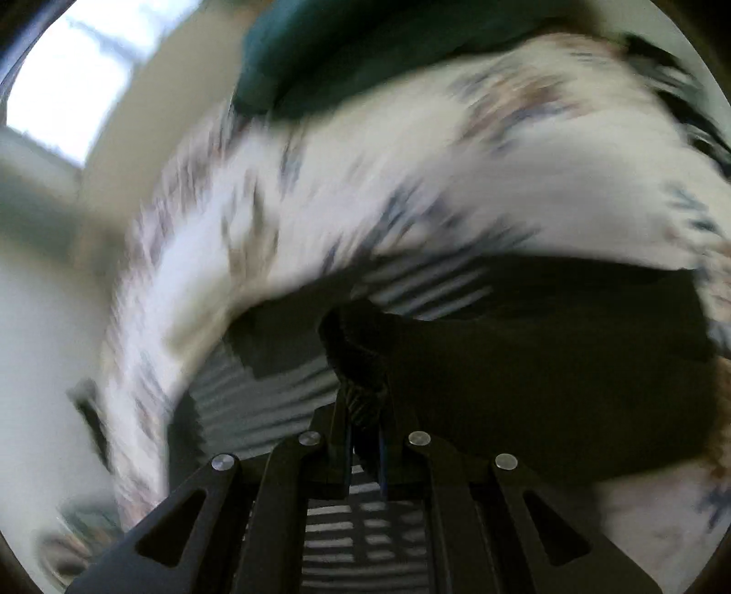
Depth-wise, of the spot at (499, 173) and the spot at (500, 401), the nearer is the spot at (500, 401).
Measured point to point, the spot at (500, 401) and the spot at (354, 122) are 23.2 cm apart.
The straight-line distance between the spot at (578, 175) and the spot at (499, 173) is 4.9 cm.
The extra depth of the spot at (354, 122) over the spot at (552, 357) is 9.7 cm.
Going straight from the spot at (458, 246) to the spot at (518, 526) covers 12.4 cm.
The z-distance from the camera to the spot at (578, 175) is 10.8 cm.
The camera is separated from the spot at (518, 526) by 4.2 cm.
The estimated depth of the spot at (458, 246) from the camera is 13.4 cm.
